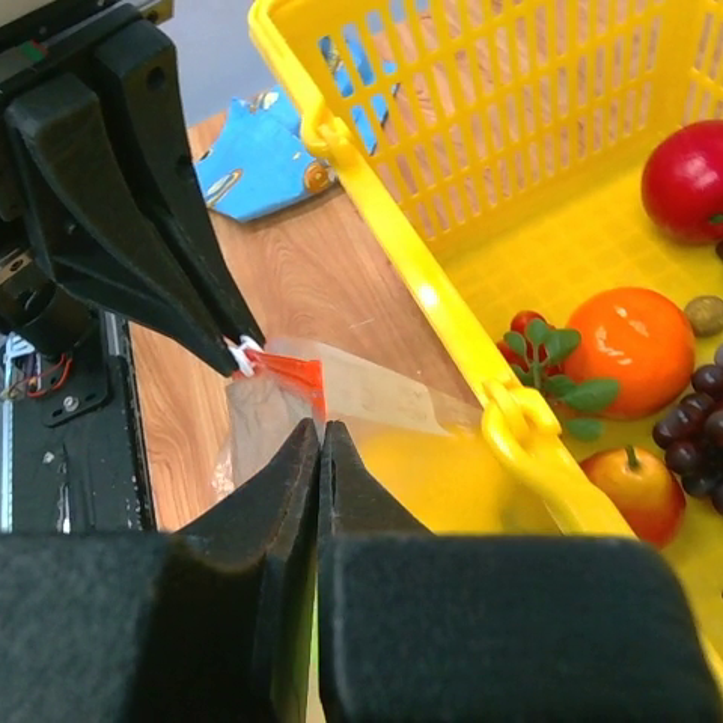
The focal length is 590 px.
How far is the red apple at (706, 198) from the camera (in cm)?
39.7
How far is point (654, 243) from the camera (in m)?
0.448
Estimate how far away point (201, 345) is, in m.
0.228
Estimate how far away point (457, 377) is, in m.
0.448
